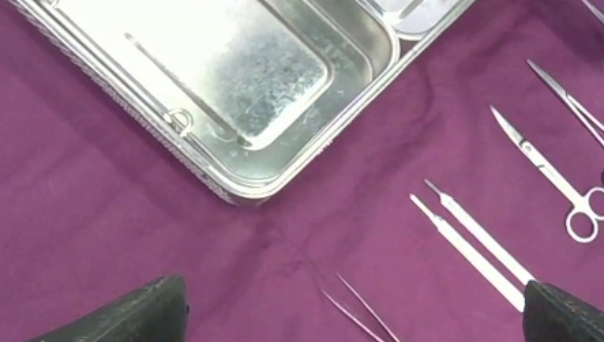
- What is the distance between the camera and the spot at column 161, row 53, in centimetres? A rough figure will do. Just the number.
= 44
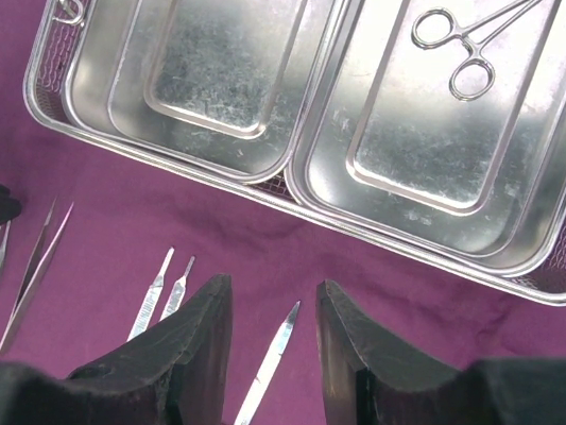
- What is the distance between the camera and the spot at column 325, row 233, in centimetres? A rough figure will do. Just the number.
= 32
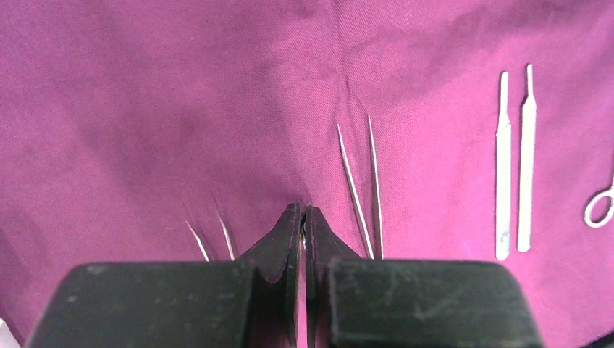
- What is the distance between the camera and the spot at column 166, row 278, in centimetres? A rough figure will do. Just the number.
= 3
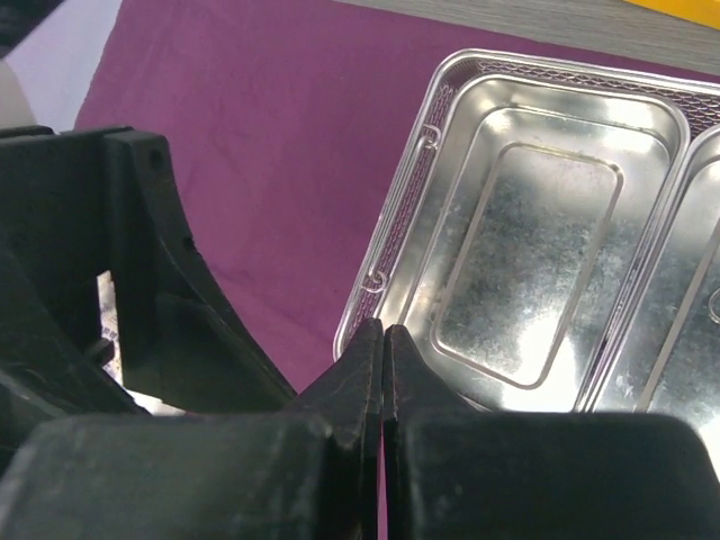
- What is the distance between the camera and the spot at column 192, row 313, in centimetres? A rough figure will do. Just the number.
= 17
